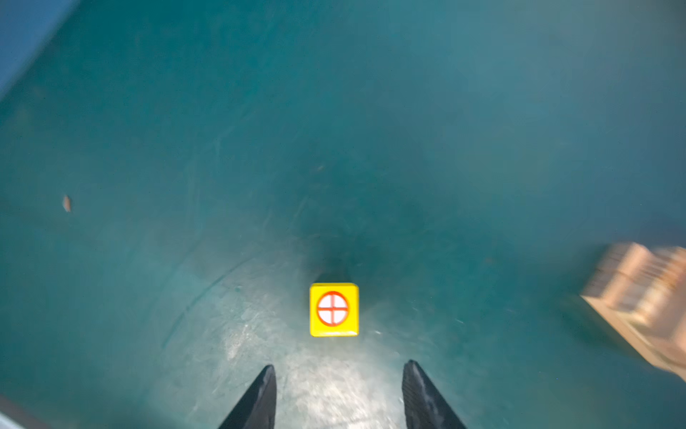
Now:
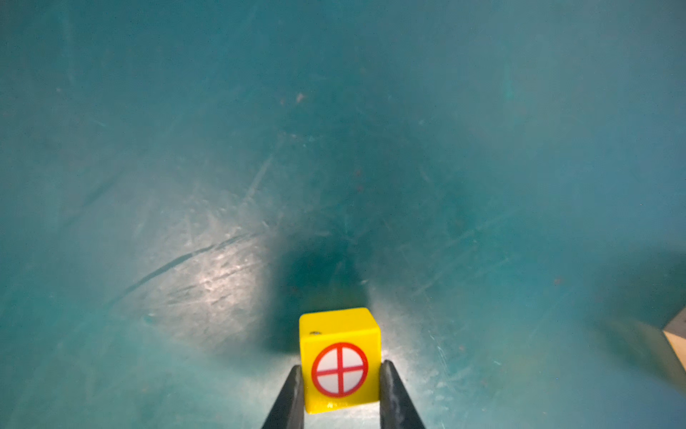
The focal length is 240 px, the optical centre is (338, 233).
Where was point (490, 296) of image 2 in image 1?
[444, 272]
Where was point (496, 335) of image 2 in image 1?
[454, 300]
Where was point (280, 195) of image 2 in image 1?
[311, 215]
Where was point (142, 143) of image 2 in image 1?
[244, 193]
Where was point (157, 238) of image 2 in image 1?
[247, 241]
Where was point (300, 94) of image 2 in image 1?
[320, 165]
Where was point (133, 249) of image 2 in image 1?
[234, 247]
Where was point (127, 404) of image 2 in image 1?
[220, 347]
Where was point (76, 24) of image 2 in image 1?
[222, 145]
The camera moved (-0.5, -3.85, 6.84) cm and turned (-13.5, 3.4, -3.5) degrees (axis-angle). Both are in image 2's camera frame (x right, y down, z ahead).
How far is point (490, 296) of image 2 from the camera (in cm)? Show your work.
In image 1: (444, 272)
Lens distortion: small
Corrected for the turn = (444, 272) rotated by (13.5, -3.4, 3.5) degrees = (425, 221)
Shift in y = 221 - 296 = -75 px
Pixels from centre = 221 - 233 = -12 px
Depth = (focal length * move down - pixels from centre * move ahead) / shift = (240 * (-3.85) - (-12) * 6.84) / (-75) = (-924 - (-82.08)) / (-75) = -841.92 / (-75) = 11.2 cm
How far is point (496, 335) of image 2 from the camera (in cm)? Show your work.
In image 1: (454, 300)
Lens distortion: small, but non-square pixels can throw off triangulation
Depth by eye: about 11.7 cm
